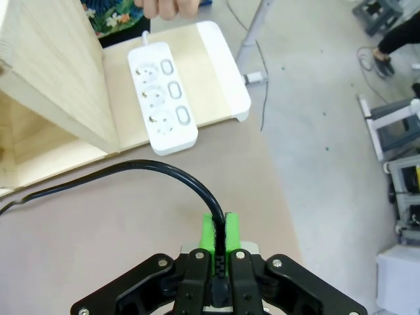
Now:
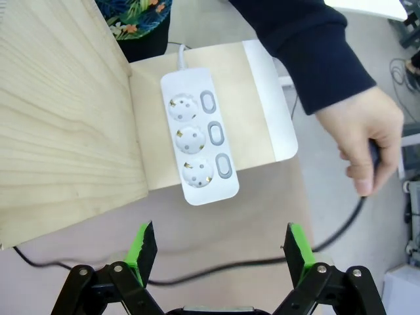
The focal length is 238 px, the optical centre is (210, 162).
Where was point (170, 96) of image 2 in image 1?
[135, 66]
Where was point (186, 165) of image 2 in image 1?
[150, 118]
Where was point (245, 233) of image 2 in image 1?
[213, 189]
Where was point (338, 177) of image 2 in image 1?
[316, 163]
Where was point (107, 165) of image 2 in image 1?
[82, 98]
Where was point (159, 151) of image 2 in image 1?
[129, 114]
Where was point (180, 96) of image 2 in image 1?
[144, 66]
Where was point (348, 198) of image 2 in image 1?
[328, 183]
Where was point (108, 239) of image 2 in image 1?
[88, 206]
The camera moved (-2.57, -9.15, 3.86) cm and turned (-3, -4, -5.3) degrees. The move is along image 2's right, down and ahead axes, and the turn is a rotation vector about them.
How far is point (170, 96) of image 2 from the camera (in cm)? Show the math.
In image 1: (135, 66)
Lens distortion: too large to triangulate
Depth by eye: about 29.8 cm
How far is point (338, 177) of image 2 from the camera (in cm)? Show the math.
In image 1: (316, 163)
Lens distortion: too large to triangulate
Depth by eye: about 133.7 cm
